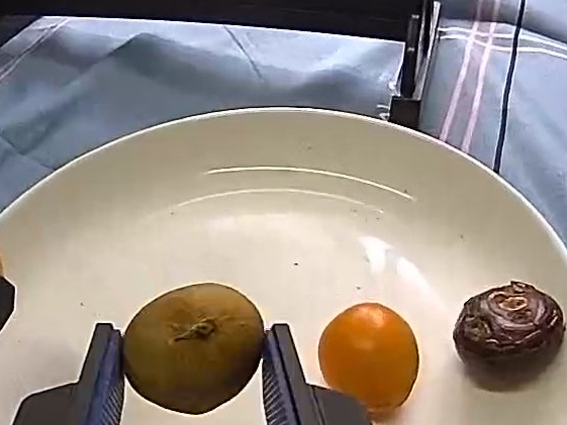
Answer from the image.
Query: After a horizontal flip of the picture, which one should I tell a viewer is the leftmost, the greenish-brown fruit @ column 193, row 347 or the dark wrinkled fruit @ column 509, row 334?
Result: the dark wrinkled fruit
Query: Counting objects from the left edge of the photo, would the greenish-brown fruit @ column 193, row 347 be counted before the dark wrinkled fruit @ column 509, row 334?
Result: yes
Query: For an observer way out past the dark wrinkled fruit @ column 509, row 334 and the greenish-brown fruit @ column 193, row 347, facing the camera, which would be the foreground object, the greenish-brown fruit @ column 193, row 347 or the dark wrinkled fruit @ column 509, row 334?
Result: the dark wrinkled fruit
